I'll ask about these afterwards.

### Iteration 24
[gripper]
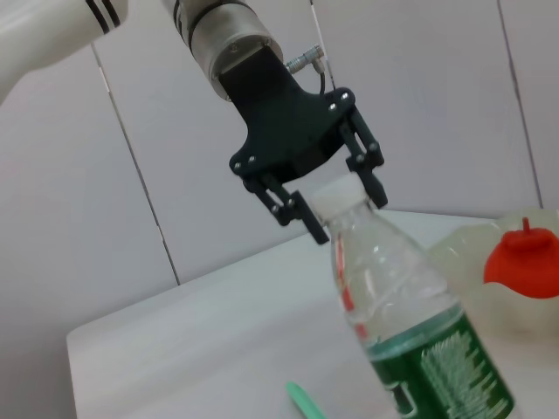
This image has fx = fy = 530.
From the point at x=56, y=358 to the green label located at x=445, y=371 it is 30.9 inches.
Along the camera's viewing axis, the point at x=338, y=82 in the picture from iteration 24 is 41.0 inches out.
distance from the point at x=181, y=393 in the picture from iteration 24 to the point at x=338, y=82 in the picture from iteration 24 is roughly 27.6 inches

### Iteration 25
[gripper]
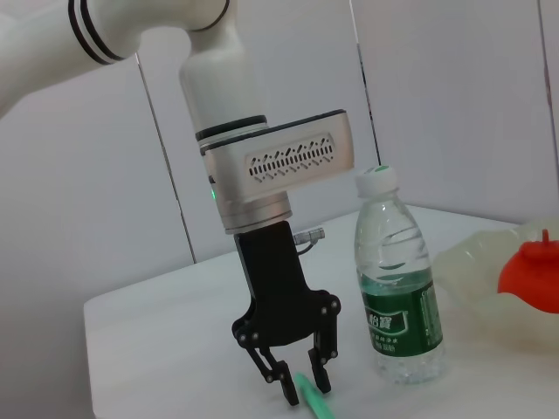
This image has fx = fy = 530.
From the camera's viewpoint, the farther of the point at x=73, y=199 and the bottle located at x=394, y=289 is the point at x=73, y=199.
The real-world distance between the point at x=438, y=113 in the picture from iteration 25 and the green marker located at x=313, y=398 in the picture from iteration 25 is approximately 23.9 inches.
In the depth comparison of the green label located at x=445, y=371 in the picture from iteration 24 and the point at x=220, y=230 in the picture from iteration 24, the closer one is the green label located at x=445, y=371 in the picture from iteration 24.
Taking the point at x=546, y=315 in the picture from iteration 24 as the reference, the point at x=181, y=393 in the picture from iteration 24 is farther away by 4.8 inches.
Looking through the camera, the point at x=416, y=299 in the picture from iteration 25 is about 16.4 inches away.
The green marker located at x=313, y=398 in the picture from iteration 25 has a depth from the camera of 16.7 inches.
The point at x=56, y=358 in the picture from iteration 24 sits 34.6 inches from the camera.
